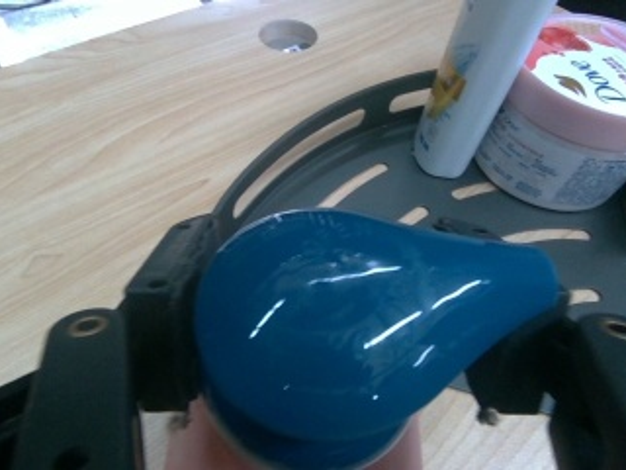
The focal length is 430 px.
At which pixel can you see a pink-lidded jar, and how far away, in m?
(591,108), 0.209 m

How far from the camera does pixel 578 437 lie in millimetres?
70

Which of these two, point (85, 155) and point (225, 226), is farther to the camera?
point (85, 155)

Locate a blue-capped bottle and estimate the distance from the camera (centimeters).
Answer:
(362, 324), 7.1 centimeters

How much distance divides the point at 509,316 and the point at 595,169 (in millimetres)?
199

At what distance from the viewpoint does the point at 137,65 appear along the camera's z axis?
0.322 metres

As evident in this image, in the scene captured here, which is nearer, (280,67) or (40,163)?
(40,163)

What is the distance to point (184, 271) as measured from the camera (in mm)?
80

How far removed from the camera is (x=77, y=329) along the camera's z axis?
0.222 feet

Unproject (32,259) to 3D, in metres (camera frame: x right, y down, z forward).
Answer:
(-0.150, 0.013, 0.217)

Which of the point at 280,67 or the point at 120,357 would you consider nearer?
the point at 120,357

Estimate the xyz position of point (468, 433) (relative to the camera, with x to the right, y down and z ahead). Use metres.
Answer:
(0.067, 0.086, 0.188)

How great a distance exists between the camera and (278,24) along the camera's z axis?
37.3 centimetres

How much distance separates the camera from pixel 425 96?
304 mm

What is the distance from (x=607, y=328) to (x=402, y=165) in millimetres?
215

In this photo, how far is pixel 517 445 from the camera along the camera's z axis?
186 millimetres

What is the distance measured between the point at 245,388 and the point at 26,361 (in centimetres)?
17.2

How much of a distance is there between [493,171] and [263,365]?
0.786ft

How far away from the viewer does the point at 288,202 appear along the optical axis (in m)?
0.252
